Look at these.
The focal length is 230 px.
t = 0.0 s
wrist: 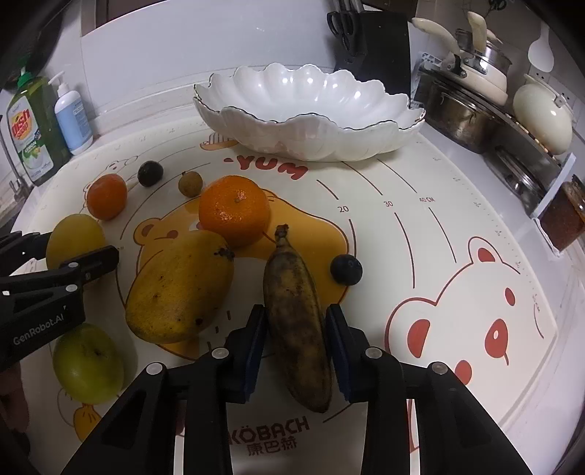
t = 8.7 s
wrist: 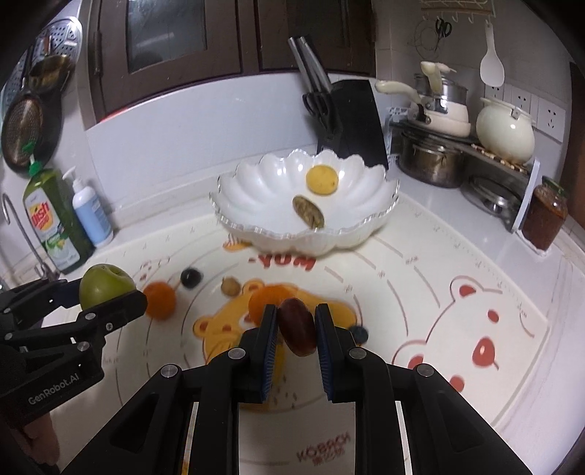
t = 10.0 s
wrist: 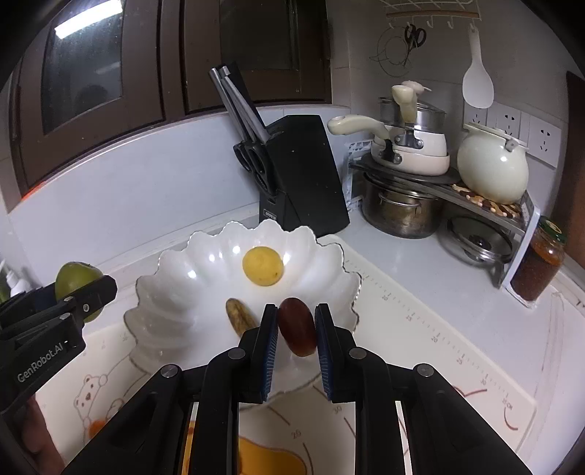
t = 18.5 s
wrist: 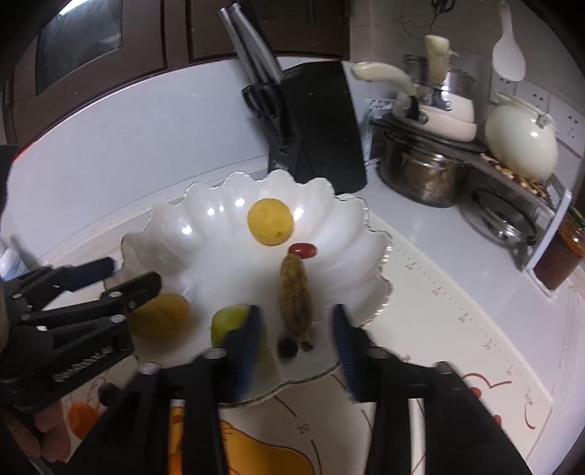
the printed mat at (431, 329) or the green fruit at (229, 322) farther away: printed mat
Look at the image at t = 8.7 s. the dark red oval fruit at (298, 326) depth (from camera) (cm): 11.1
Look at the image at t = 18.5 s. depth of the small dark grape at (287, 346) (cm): 17.7
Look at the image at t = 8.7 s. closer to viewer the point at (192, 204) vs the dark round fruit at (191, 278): dark round fruit at (191, 278)
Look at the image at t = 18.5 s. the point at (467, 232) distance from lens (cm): 31.7
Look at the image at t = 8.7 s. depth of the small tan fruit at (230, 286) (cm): 24.7
